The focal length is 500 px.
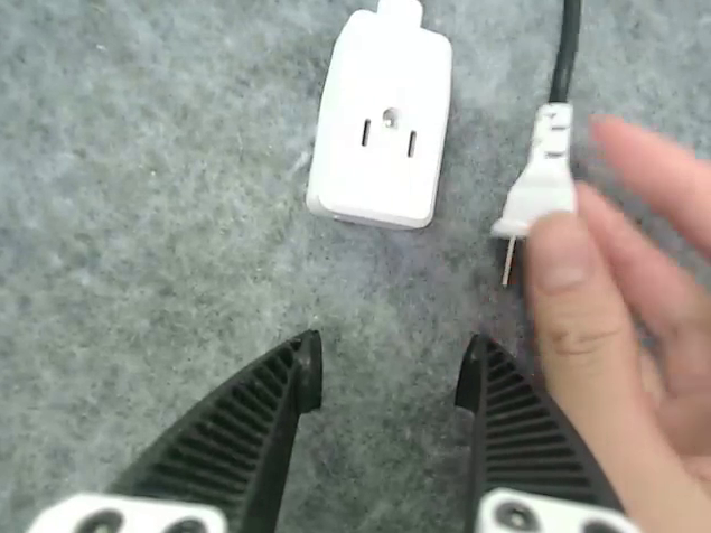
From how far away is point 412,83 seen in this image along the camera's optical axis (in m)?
0.124

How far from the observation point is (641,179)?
0.135m

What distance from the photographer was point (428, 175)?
0.407 ft

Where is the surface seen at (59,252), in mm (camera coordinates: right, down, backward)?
(-69, -3, -120)

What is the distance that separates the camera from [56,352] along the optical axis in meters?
0.119

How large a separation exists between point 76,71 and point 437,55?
88 mm

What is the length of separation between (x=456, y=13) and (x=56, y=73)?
111 mm

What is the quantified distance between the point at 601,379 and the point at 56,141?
135 millimetres

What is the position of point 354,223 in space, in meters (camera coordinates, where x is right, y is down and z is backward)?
(0.000, -0.012, -0.141)

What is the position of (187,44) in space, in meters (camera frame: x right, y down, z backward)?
(-0.043, -0.057, -0.132)

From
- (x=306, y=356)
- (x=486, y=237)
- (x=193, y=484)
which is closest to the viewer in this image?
(x=193, y=484)

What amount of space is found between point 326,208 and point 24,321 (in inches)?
2.91

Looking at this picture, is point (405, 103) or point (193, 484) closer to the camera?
point (193, 484)

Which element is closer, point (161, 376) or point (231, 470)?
point (231, 470)

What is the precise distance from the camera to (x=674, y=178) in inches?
5.02

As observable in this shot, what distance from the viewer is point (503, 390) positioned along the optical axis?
4.22 inches

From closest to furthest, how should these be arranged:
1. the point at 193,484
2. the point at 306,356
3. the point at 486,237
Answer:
the point at 193,484, the point at 306,356, the point at 486,237

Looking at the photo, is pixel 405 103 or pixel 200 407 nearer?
pixel 200 407

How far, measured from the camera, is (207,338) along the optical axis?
0.128 meters

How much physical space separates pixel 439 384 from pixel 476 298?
0.028 metres

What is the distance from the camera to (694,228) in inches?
4.88

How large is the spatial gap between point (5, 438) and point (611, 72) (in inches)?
7.99

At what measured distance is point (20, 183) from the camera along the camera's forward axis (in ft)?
0.391
